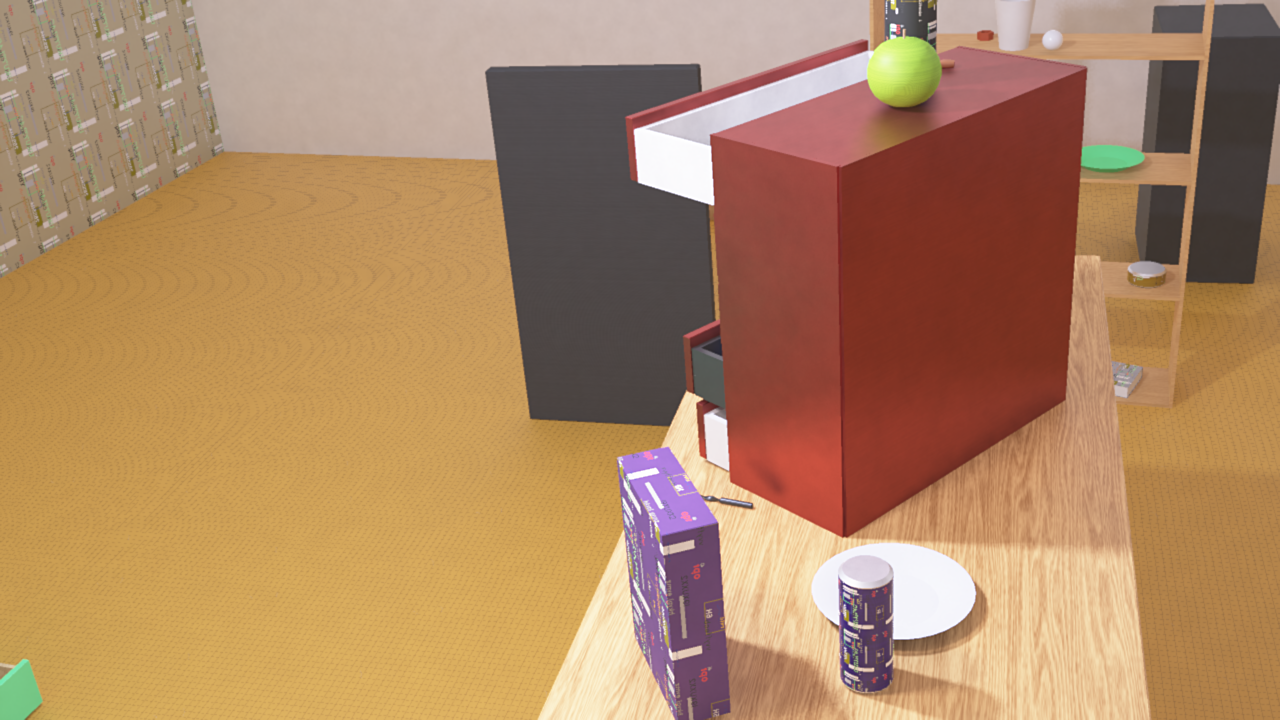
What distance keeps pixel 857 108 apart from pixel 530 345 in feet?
6.156

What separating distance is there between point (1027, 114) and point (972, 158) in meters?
0.106

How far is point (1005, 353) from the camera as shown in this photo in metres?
1.733

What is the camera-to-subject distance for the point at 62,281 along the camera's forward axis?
4.585 m

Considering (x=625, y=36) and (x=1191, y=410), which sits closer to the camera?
(x=1191, y=410)

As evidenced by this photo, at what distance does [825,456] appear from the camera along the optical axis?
5.222 feet

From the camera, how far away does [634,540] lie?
4.533 ft

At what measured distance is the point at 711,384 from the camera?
67.97 inches

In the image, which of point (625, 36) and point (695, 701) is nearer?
point (695, 701)

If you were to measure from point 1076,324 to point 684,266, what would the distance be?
1.252m

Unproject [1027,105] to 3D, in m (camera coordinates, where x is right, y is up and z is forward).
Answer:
(0.447, 0.294, 1.607)

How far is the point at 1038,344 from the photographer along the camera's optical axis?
1.779 metres

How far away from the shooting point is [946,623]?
1.439 meters

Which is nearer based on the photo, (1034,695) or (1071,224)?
(1034,695)

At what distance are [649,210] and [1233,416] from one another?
4.705 feet

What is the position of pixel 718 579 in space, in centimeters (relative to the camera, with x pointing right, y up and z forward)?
(7.3, -20.4, 129.4)

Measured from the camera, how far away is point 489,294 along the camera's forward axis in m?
4.209
